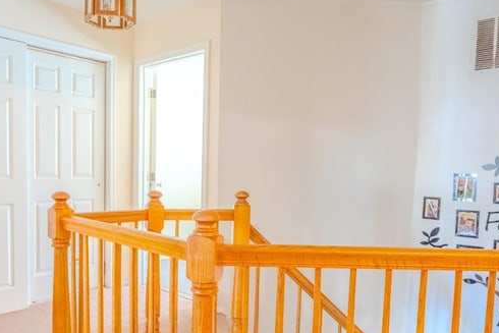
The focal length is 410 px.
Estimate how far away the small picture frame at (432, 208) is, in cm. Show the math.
Edge pixels: (431, 196), (431, 220)
Physical size ≈ 16.8 cm
Apparent size = 220 − 196 = 24 px
Distance from the camera = focal length × physical size ÷ apparent size = 410 × 16.8 ÷ 24 = 287.0 cm
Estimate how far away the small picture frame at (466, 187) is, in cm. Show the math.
Edge pixels: (464, 173), (464, 202)
Physical size ≈ 19.9 cm
Apparent size = 202 − 173 = 29 px
Distance from the camera = focal length × physical size ÷ apparent size = 410 × 19.9 ÷ 29 = 281.3 cm
